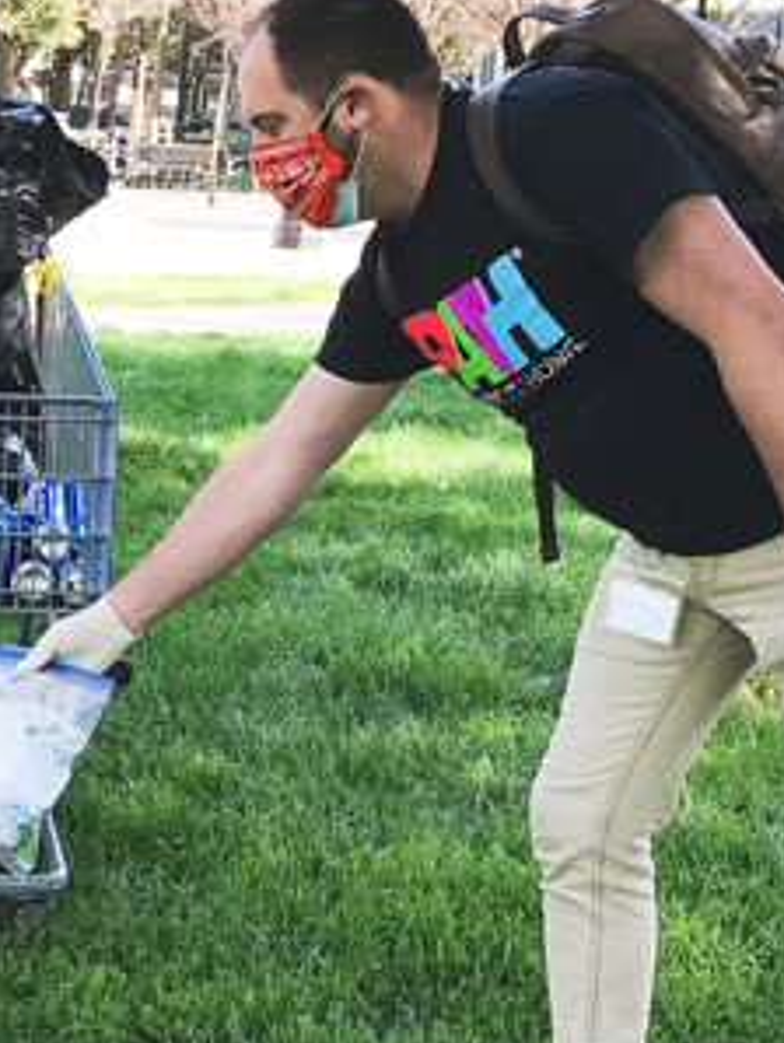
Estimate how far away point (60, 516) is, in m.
4.051
